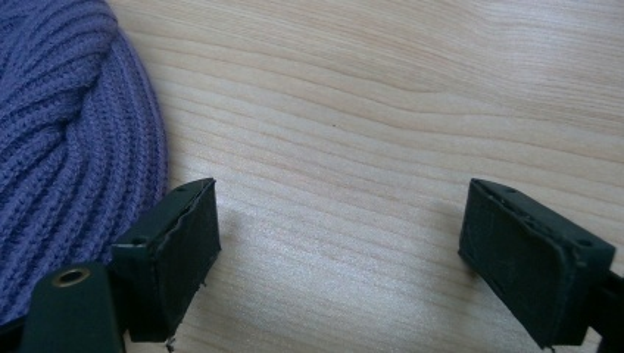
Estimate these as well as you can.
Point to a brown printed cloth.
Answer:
Brown printed cloth not found
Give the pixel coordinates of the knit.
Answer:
(66,138)
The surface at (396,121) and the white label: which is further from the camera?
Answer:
No white label in this image
